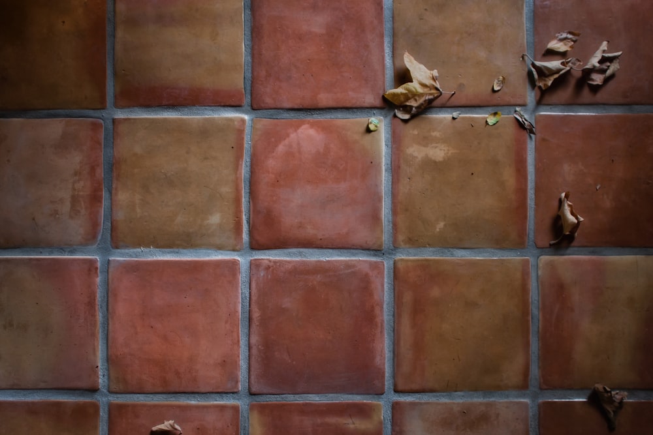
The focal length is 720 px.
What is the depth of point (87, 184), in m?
1.57
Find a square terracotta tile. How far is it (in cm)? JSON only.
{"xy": [461, 323], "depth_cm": 156.9}
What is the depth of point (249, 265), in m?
1.57
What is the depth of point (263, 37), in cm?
157.1
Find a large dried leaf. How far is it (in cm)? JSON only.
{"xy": [601, 65], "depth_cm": 156.3}
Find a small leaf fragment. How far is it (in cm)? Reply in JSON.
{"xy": [567, 218], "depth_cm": 154.2}
